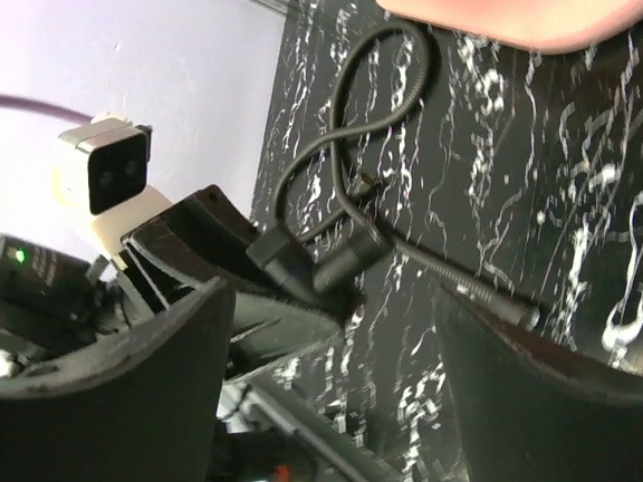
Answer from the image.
Compared with the fingertips, the hose at (509, 308) sits off to the side by 14.2 cm to the right.
The approach-axis offset between the TCP and the hose at (509, 308) is 9.5 cm.
